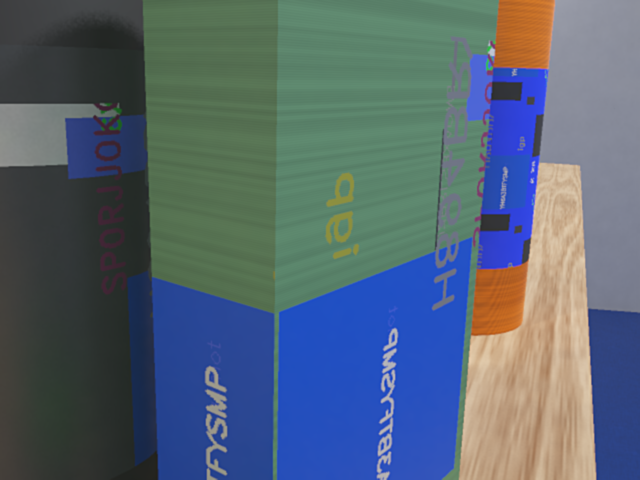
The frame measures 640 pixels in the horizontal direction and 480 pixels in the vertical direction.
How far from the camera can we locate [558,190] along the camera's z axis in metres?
0.913

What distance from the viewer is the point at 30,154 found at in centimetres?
15.5

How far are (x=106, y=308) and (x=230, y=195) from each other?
56 mm

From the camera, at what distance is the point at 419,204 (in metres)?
0.177

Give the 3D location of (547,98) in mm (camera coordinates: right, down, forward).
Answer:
(1009, -627, 3079)

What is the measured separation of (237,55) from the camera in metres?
0.131

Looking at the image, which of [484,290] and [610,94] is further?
[610,94]

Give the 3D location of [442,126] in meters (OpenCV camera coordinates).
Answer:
(0.032, -0.029, 0.180)

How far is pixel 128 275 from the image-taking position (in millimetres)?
177

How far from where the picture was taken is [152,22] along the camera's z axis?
14.4 centimetres

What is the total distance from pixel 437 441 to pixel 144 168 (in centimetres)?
11.8

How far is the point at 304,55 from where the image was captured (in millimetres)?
131

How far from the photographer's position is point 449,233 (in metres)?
0.194

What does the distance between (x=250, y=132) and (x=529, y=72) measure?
0.277 metres

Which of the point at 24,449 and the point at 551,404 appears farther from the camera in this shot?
the point at 551,404

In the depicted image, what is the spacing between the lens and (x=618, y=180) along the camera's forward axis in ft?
10.203

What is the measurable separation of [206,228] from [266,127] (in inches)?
1.08

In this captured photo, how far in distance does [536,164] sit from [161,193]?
291 millimetres

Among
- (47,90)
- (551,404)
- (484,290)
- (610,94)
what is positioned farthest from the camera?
(610,94)

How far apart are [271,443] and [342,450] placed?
2.9 cm

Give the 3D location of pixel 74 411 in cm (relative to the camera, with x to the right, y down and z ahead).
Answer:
(-6.1, 4.3, 17.3)

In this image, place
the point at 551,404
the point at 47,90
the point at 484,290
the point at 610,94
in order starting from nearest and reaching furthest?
the point at 47,90, the point at 551,404, the point at 484,290, the point at 610,94

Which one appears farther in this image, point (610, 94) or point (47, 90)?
point (610, 94)
